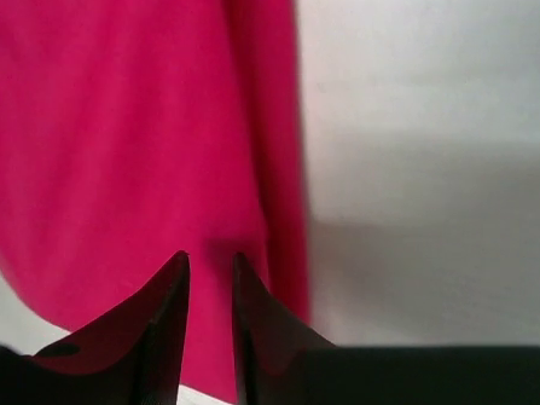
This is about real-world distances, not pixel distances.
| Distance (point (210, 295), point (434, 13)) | 123mm. |
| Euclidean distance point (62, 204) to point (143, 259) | 47mm. |
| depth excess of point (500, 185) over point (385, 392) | 92mm. |
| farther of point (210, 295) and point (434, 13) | Point (210, 295). |
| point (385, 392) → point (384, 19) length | 108mm. |
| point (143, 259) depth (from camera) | 193mm. |
